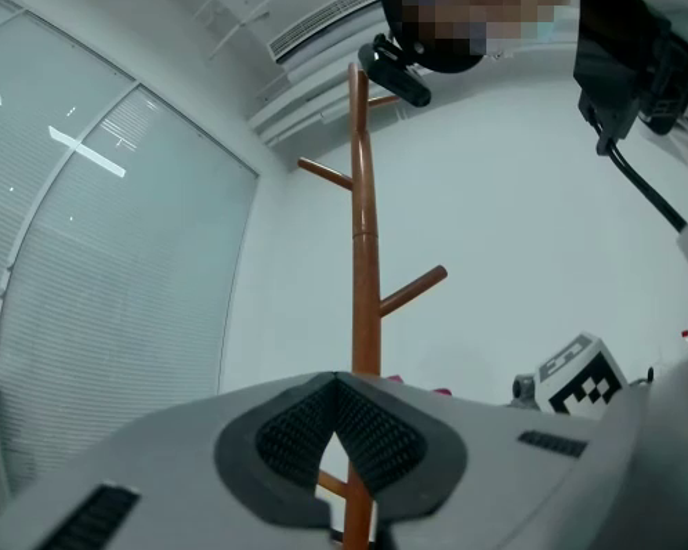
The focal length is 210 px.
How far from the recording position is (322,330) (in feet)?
3.402

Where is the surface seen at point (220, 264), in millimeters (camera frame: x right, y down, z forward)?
(-671, -56, 1022)

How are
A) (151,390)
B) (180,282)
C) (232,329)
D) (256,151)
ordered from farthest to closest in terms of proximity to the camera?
(256,151), (232,329), (180,282), (151,390)

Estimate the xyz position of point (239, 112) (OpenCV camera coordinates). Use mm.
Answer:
(-729, -1170, 1158)

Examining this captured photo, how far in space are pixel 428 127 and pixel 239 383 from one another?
1.872m

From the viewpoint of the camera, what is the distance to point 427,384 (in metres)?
0.739

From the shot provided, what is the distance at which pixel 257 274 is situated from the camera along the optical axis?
49.39 inches

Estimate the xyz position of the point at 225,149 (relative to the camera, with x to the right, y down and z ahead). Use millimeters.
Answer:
(-724, -783, 1062)

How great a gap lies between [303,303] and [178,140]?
114.0 cm

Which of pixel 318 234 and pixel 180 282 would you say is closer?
pixel 180 282

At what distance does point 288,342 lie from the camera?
1115mm

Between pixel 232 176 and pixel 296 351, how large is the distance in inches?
44.30

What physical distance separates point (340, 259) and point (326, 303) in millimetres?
247

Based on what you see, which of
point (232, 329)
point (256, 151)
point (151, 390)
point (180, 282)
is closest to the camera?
point (151, 390)

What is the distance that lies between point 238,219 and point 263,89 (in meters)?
1.164

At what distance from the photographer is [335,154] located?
1.399 meters

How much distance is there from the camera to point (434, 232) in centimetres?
91.0

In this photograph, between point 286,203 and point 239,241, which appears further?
point 286,203

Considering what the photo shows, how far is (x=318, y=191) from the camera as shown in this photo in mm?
1355

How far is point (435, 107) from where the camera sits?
1.091m

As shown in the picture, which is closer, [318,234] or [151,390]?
[151,390]

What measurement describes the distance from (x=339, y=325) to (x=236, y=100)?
1696mm

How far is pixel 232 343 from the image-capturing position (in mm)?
1028
